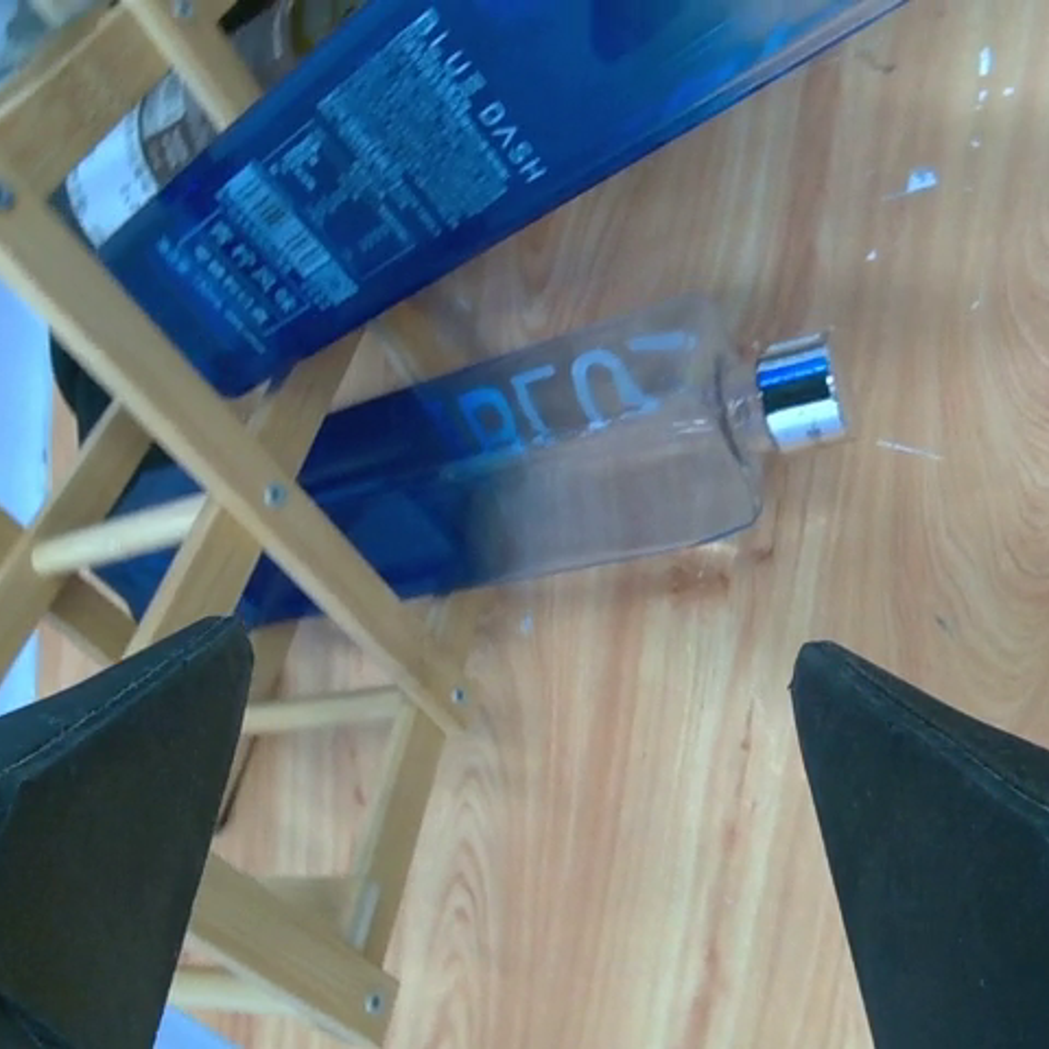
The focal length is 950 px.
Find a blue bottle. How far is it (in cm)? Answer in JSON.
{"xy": [562, 460], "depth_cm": 31.0}
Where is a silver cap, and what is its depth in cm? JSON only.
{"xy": [805, 420], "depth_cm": 27.1}
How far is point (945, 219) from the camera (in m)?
0.33
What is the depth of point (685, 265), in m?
0.37
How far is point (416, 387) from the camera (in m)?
0.35
